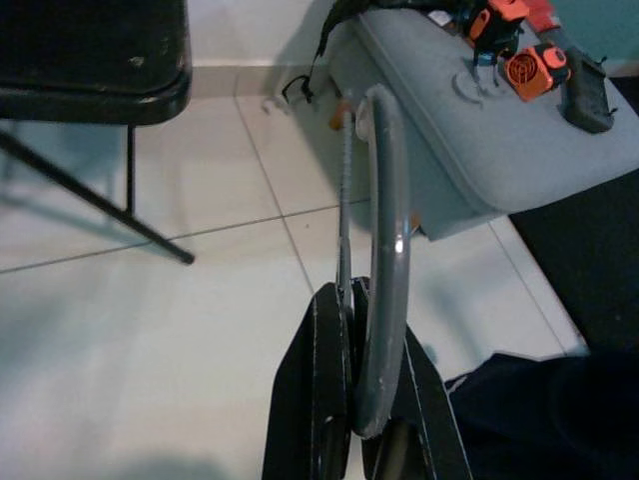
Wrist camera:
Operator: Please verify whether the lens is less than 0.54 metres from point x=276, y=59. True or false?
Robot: false
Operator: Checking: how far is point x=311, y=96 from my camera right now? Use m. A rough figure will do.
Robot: ~1.08 metres
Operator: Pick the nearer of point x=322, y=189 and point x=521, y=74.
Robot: point x=521, y=74
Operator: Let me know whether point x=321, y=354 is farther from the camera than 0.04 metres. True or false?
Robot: true
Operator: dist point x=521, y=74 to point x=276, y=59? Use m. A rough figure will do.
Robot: ~0.54 metres
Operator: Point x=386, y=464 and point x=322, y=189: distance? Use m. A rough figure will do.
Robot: ~0.96 metres
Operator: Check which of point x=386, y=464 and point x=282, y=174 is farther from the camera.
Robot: point x=282, y=174
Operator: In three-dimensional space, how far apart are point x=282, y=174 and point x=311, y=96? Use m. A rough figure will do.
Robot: ~0.25 metres
